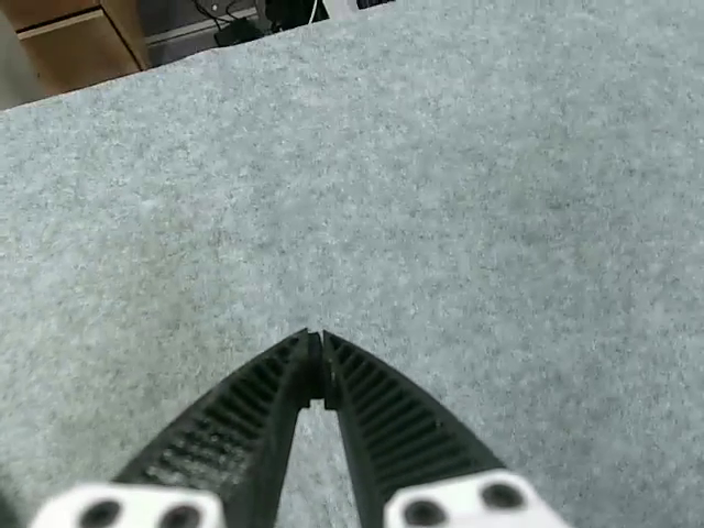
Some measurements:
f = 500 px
Input: What is the true 3D distance from the spot at (442,97) to the spot at (492,272)? I need it in centimeters.
Output: Approximately 12.4 cm.
Input: Quick one: depth of the spot at (369,117)? I need it in centimeters.
Output: Approximately 34.4 cm.
Input: Depth to the spot at (532,272), please. I need it in centimeters.
Output: Approximately 30.7 cm.
Input: How far from the spot at (63,202) is the spot at (47,416)? I need it in centimeters.
Output: Approximately 14.2 cm.
Input: What is the distance between the camera and the spot at (63,202)? I need it in centimeters.
Output: Approximately 34.8 cm.
Input: How far away does the spot at (492,272) sit from the point where this was shot? I need it in centimeters.
Output: Approximately 31.0 cm.
Input: Not the pixel distance, the real one: how far is the spot at (369,127) from the spot at (532,272)? I need it in centimeters.
Output: Approximately 14.4 cm.
Input: How far does the camera sit from the spot at (369,127)? I need it in centimeters.
Output: Approximately 34.2 cm.
